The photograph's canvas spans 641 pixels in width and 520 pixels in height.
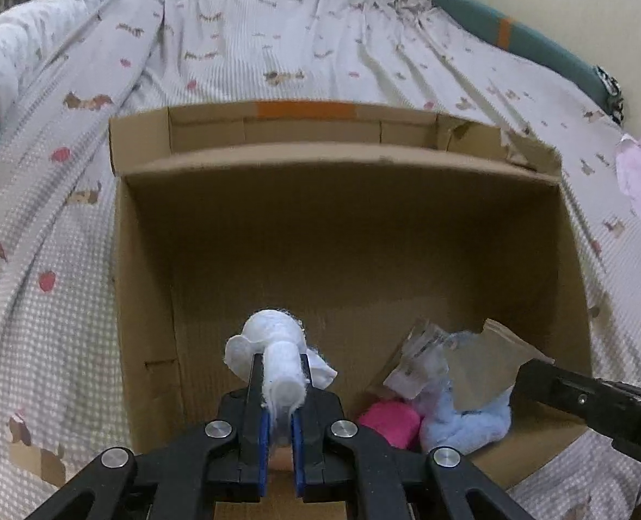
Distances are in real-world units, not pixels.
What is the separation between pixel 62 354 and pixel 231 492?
0.781 feet

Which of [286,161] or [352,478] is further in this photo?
[286,161]

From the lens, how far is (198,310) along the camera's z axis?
0.715ft

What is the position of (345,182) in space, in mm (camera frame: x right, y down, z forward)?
(13, -40, 171)

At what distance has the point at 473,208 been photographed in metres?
0.237

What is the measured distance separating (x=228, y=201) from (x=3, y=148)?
39.5cm

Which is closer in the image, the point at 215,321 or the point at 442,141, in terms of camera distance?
the point at 215,321

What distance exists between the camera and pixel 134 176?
0.420 feet

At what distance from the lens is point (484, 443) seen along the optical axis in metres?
0.190

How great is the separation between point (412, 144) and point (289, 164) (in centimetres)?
25.0

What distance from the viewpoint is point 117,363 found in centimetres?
21.5

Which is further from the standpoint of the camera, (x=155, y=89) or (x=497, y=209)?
(x=155, y=89)

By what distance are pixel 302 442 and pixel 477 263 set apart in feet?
0.857

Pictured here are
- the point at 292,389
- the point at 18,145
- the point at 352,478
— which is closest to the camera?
the point at 352,478

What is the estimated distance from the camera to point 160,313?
17.6cm

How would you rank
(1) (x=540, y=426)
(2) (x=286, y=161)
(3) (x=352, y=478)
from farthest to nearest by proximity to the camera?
(1) (x=540, y=426), (2) (x=286, y=161), (3) (x=352, y=478)

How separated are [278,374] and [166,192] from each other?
0.104 meters

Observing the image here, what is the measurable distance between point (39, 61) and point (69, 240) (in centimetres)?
41.4

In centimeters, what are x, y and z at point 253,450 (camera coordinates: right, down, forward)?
(-1.5, 4.6, 7.0)

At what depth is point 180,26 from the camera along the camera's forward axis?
2.051ft

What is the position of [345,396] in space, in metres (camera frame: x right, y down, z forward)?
(0.020, 0.096, 0.224)

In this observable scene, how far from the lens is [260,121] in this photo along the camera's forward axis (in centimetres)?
29.9

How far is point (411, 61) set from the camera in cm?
67.0
